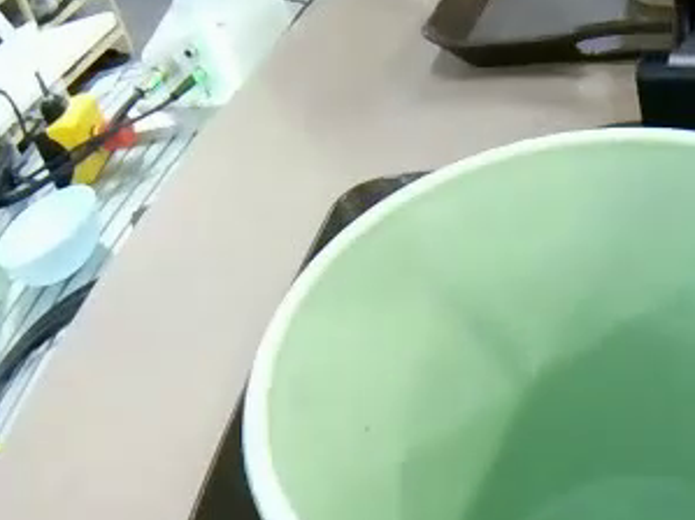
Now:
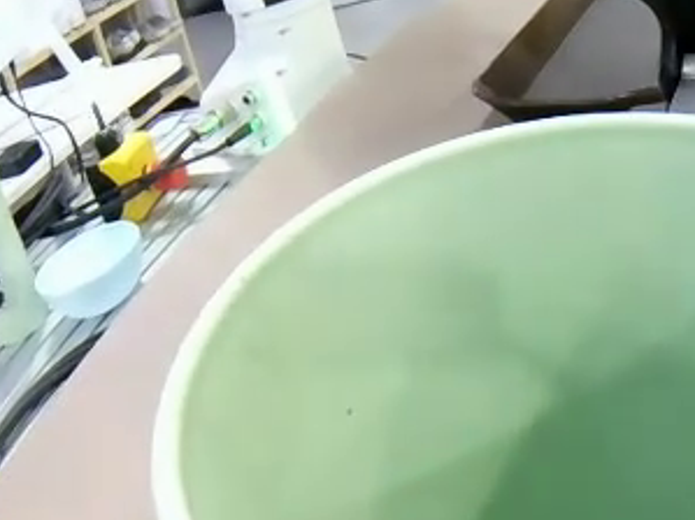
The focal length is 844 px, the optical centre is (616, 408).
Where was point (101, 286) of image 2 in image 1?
[61, 253]
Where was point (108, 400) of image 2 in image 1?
[100, 365]
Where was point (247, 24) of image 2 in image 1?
out of view
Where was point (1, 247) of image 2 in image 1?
out of view
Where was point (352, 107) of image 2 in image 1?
[302, 55]
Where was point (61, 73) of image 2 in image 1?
out of view
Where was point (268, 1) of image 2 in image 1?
out of view
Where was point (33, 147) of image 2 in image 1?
out of view
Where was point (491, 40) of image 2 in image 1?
out of view
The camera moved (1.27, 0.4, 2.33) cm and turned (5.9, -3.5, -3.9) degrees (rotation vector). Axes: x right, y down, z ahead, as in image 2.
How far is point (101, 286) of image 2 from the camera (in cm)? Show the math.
Same point in image 1: (61, 253)
Lens distortion: too large to triangulate
Depth ≈ 64.0 cm
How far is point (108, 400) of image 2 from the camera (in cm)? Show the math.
Same point in image 1: (100, 365)
Lens distortion: too large to triangulate
Depth ≈ 34.5 cm
